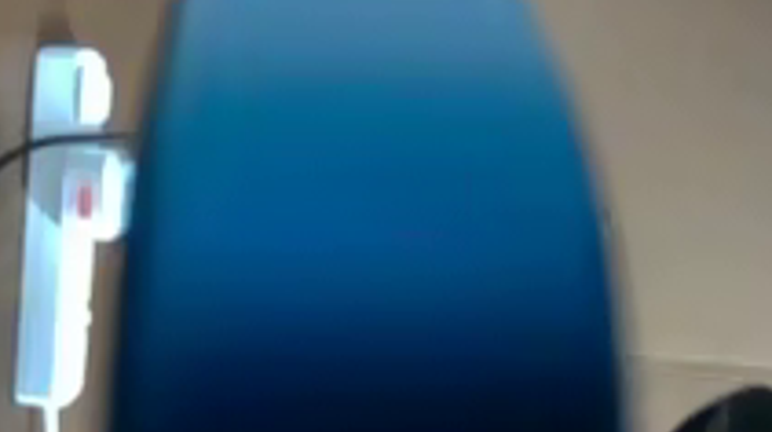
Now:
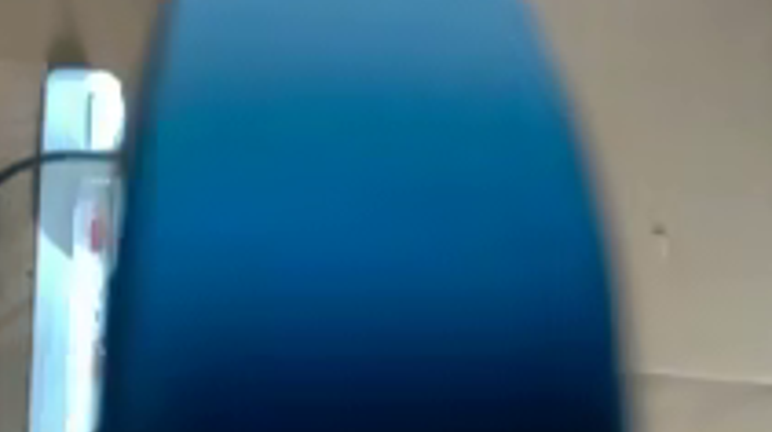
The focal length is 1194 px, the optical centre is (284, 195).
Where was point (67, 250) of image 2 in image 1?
[55, 216]
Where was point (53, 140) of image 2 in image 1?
[43, 110]
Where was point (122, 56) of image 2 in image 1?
[119, 41]
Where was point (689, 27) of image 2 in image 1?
[636, 23]
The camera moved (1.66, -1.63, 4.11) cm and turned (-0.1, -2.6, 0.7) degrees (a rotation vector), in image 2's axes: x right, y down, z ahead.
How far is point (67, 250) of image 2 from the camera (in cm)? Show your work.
In image 1: (55, 216)
Lens distortion: small
Without the rotation = (55, 216) rotated by (0.1, 2.6, -0.7) degrees = (111, 216)
Parallax in x = 111 − 67 = 44 px
Pixels from centre = 111 − 284 = -173 px
Depth = (focal length × move right − pixels from centre × move ahead) / parallax = (1194 × 1.66 − (-173) × 4.11) / 44 = (1982.04 − (-711.03)) / 44 = 2693.07 / 44 = 61.2 cm
